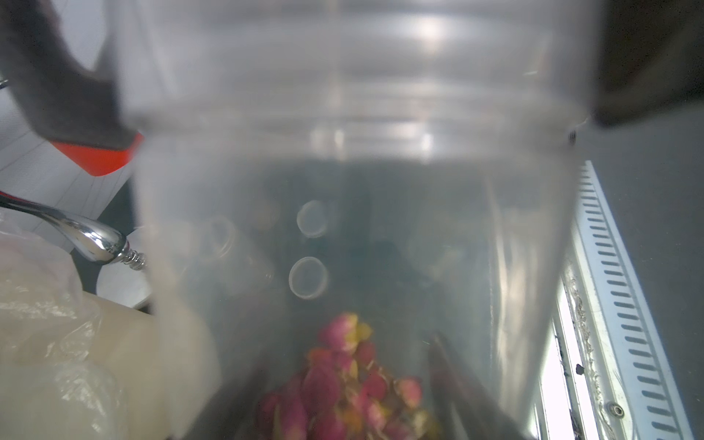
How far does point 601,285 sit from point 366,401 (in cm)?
35.8

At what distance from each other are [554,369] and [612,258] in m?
0.147

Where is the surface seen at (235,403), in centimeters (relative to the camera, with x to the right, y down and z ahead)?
(-3.0, 4.8, 6.6)

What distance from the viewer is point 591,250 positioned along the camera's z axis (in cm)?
29.7

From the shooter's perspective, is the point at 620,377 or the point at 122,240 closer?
the point at 620,377

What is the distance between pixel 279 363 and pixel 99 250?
35.1cm

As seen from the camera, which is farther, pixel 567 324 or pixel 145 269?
pixel 145 269

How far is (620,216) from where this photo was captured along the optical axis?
0.311m

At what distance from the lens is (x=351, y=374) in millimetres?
68

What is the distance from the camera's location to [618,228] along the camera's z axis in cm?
30.4

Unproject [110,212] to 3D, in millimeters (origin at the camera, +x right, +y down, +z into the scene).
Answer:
(-466, 1, 483)

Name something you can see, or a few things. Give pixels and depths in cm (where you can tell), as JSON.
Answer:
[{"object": "dried flower tea", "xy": [343, 389], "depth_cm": 6.2}, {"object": "jar", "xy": [350, 152]}]

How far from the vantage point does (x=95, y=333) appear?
13.5cm

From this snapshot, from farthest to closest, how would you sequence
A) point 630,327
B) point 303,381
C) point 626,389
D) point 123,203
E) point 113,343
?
point 123,203 → point 630,327 → point 626,389 → point 113,343 → point 303,381

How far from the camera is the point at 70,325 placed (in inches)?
5.02

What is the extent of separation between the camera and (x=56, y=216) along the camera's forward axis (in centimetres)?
27.0

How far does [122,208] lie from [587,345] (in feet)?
2.427

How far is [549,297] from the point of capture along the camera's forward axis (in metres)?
0.268
